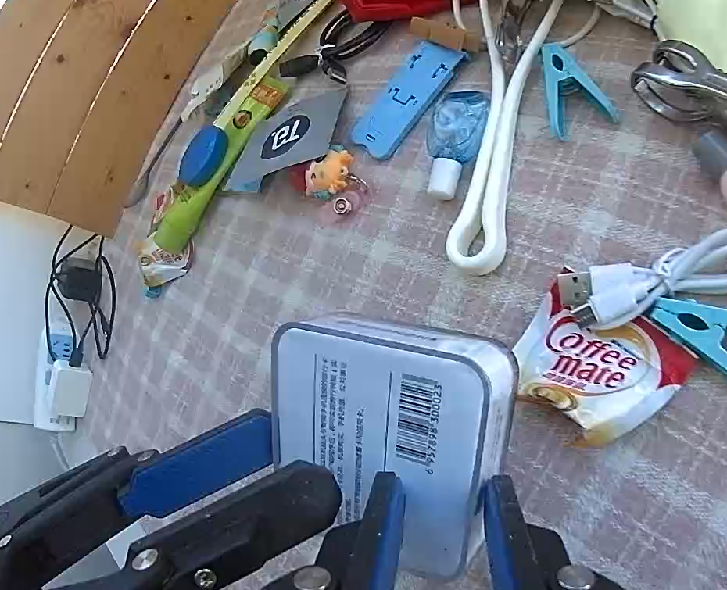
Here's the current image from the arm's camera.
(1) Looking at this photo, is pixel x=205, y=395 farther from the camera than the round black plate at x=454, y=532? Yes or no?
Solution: I can't find the round black plate in this picture.
(2) Where in the image do you see a Coffee mate sachet, and how far from the camera (in centimetres)?
Solution: x=594, y=373, 14.9cm
(3) What distance is pixel x=370, y=279 from the camera at?
Solution: 23.9cm
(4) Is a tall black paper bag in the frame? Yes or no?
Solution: no
(5) what's the gap in depth from pixel x=696, y=293 to pixel x=177, y=334
Solution: 20.8cm
